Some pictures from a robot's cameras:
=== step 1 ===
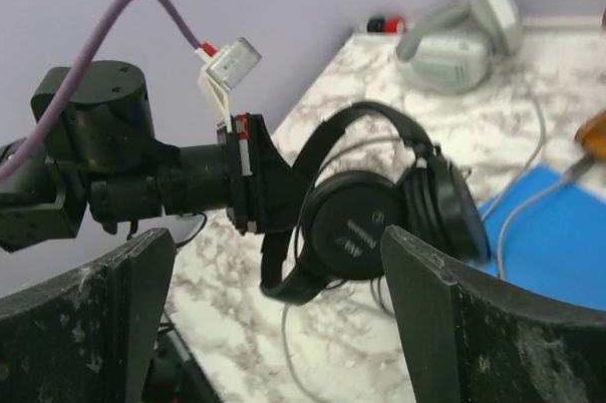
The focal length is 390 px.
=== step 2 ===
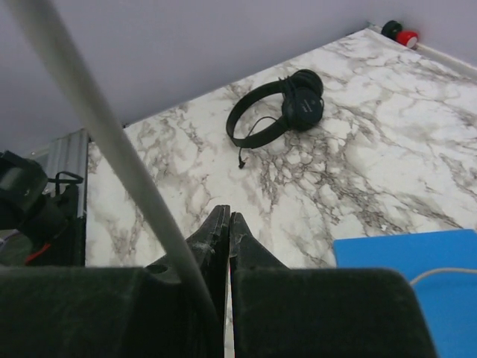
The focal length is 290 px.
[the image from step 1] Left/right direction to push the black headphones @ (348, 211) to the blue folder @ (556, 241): right.
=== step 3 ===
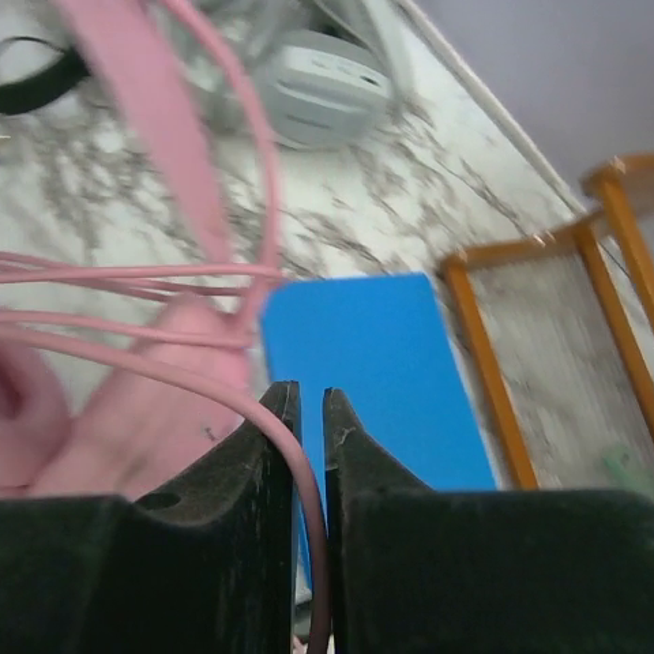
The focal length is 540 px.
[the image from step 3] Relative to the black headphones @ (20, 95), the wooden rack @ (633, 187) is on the right in the image.
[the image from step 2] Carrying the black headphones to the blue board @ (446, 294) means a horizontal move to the right in the frame.
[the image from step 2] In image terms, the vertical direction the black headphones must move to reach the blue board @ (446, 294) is down.
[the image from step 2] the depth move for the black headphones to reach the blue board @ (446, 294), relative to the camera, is closer
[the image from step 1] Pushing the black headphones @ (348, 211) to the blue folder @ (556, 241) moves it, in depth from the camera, farther
